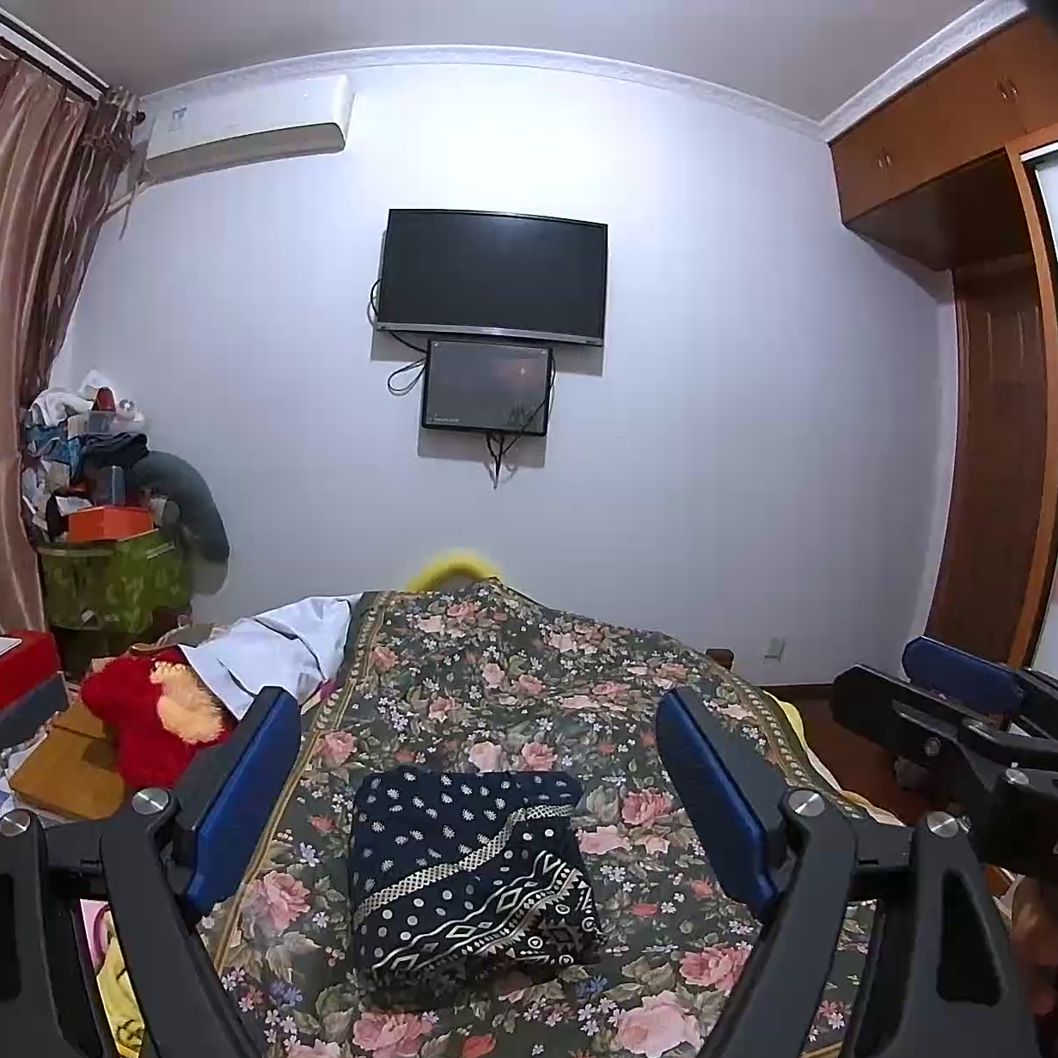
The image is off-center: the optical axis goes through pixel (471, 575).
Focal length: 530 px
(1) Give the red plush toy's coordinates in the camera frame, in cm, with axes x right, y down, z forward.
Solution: (-44.0, 21.5, 59.3)
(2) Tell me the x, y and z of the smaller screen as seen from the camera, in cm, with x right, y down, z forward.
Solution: (3.3, -52.7, 161.4)
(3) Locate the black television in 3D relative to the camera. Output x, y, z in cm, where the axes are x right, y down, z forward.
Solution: (5.6, -90.1, 154.4)
